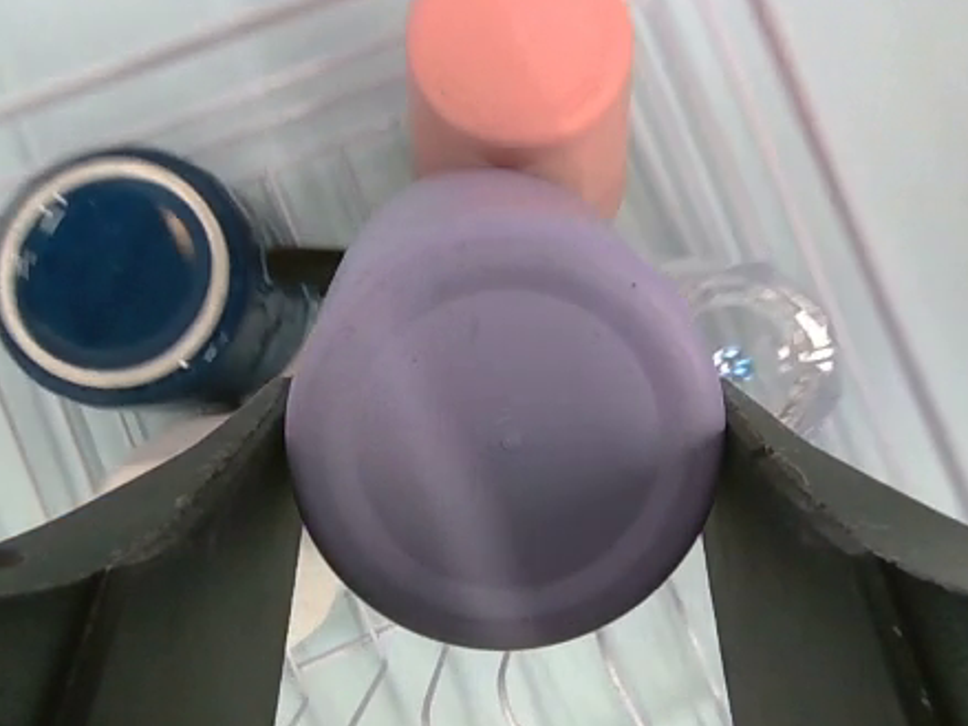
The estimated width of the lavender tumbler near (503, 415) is 2.4 inches.
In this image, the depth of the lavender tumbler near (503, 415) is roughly 4.6 inches.
